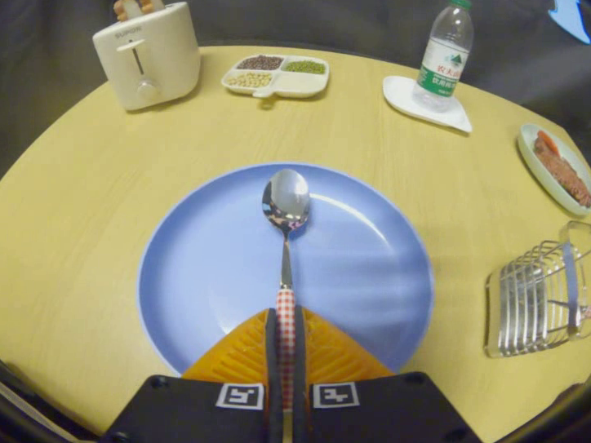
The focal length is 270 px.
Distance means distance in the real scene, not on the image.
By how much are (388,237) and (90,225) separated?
0.950 feet

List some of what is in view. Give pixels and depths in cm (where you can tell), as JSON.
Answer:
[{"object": "small dish", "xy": [557, 167]}, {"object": "cream toaster", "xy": [148, 55], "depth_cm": 24.1}, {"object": "spoon", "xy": [287, 201], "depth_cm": 21.0}, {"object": "wire holder", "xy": [543, 290]}, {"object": "water bottle", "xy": [444, 55]}, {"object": "white coaster", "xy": [442, 115], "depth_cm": 32.8}]

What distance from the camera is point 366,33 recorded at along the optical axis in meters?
0.434

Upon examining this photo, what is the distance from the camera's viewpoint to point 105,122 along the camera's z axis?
0.313 metres

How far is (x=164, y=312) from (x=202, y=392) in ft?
0.400

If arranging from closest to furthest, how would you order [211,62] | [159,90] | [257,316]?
1. [257,316]
2. [159,90]
3. [211,62]

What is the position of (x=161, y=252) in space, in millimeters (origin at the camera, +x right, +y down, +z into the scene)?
(-102, 28, 185)

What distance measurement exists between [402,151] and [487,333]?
23.9 centimetres

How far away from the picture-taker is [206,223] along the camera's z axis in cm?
21.2

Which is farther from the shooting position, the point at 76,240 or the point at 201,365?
the point at 76,240

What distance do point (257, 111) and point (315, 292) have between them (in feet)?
0.862

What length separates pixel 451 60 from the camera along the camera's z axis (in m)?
0.248

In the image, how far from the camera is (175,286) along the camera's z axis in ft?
0.596

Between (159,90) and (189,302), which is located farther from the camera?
(159,90)

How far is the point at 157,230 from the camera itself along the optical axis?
0.603 ft

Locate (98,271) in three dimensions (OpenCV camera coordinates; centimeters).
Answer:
(-18.2, 5.6, 19.5)

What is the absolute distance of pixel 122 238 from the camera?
21.4cm

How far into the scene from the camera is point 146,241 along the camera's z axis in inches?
8.42
